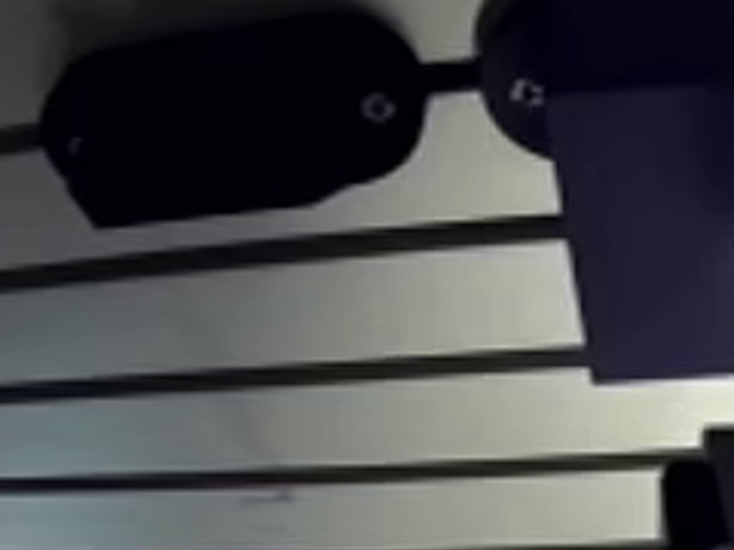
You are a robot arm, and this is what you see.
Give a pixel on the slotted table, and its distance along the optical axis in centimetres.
(x=62, y=383), 39.7 cm
